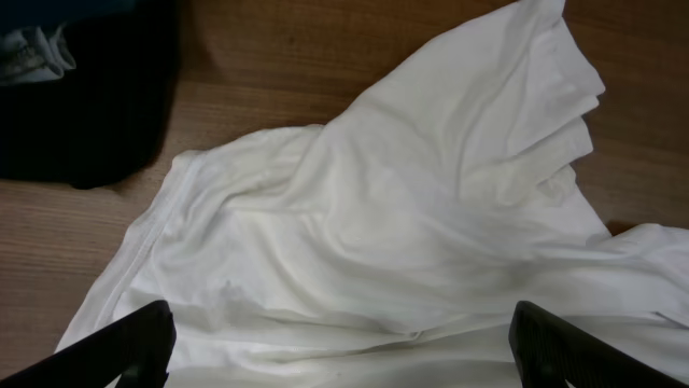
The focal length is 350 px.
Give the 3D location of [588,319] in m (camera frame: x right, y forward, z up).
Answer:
(0.195, 0.277, -0.100)

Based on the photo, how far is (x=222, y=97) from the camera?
247 millimetres

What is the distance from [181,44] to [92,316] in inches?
7.65

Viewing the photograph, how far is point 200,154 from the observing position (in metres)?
0.24

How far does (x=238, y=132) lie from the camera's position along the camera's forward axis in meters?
0.25

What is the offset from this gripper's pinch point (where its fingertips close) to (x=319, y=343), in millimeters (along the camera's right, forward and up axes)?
(-17, 153, -72)

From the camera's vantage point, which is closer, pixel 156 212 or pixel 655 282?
pixel 156 212

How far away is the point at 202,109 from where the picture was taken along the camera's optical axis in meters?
0.24

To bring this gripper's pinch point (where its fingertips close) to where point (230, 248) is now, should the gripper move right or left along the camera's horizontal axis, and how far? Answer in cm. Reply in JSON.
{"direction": "left", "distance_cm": 7.8}

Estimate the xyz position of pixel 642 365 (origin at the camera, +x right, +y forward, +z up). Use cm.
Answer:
(5.2, 6.1, -3.0)

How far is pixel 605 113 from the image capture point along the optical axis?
0.29 metres

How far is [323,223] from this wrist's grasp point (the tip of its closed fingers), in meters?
0.16

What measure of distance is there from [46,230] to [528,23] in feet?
1.26

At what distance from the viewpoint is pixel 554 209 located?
10.89 inches

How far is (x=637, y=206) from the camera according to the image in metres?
0.29

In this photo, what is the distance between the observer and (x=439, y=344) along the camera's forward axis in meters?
0.26

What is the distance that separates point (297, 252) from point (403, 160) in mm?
103

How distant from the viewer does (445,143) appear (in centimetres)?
26.7

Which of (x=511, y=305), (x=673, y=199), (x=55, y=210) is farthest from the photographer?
(x=673, y=199)

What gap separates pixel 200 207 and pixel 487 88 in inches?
9.16

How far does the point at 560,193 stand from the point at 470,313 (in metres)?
0.12

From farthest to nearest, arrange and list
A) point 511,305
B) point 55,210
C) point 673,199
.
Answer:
1. point 673,199
2. point 511,305
3. point 55,210

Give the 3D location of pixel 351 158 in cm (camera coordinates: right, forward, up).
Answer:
(0.5, 25.6, 2.6)

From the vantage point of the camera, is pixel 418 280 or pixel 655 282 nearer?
pixel 418 280

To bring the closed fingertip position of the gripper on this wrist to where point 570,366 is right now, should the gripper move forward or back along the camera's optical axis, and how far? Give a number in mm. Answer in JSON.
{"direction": "back", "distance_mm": 24}

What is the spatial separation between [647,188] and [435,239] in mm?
191
